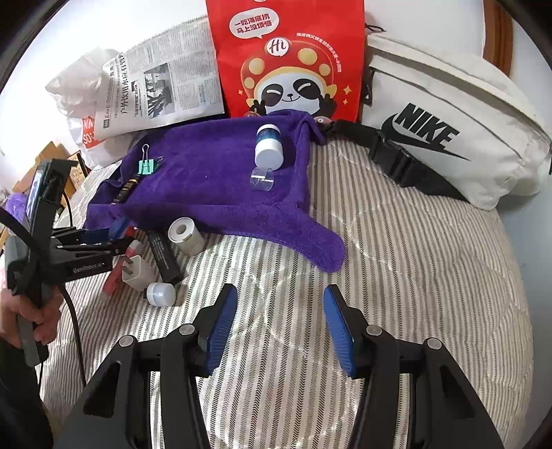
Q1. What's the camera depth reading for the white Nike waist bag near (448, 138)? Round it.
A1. 19 centimetres

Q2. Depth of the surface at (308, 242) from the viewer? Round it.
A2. 18 centimetres

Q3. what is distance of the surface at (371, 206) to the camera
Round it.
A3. 23 centimetres

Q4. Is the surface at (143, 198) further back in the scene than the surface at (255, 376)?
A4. yes

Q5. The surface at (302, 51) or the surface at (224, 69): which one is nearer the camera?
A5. the surface at (302, 51)

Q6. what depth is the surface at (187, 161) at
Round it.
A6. 31 centimetres

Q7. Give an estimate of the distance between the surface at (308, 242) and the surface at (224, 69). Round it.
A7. 31 centimetres

